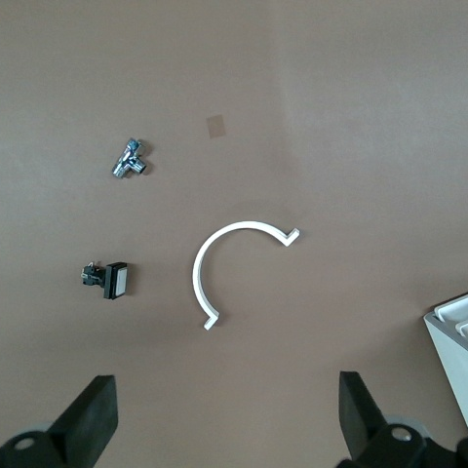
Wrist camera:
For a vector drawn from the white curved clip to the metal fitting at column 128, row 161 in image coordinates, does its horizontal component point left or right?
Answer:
left
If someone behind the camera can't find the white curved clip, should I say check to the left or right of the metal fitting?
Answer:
right
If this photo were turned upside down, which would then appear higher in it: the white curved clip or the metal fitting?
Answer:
the white curved clip
